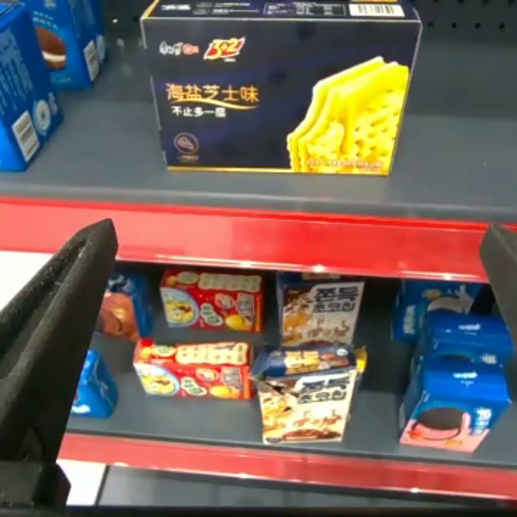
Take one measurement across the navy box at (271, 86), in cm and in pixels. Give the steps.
Actual span ≈ 15.4 cm
Edge pixels: (152, 85), (406, 88)
Span in pixels = √((406 − 152)² + (88 − 85)²) = 254 px
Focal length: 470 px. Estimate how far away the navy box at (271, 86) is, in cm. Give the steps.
Depth = focal length × actual span ÷ span in pixels = 470 × 15.4 ÷ 254 = 28.5 cm
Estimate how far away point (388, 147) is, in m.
0.31
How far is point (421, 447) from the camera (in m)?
0.60
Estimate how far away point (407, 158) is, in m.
0.34
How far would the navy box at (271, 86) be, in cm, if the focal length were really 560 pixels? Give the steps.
Depth = focal length × actual span ÷ span in pixels = 560 × 15.4 ÷ 254 = 34.0 cm
